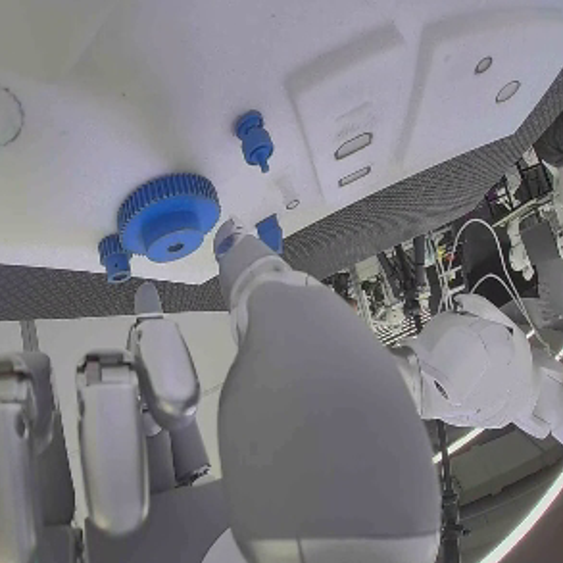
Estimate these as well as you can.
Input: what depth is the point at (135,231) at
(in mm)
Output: roughly 124 millimeters
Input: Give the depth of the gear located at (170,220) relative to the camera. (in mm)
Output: roughly 129 millimeters
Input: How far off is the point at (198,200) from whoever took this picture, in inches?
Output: roughly 5.3 inches
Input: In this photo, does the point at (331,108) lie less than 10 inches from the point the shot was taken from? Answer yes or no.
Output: yes
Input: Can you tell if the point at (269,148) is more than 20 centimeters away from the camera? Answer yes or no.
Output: no
